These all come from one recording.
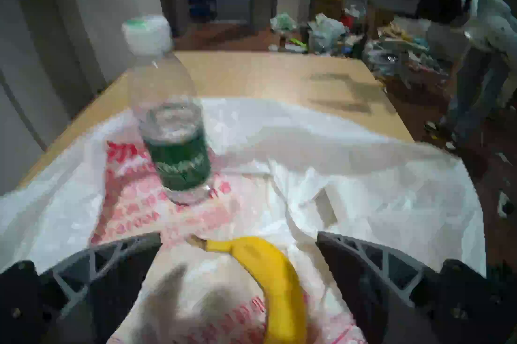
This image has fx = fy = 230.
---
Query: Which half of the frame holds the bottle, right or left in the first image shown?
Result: left
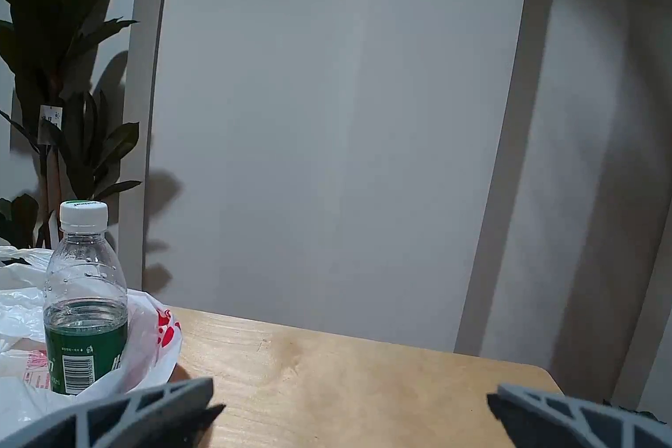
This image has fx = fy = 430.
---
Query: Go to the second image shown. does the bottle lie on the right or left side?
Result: left
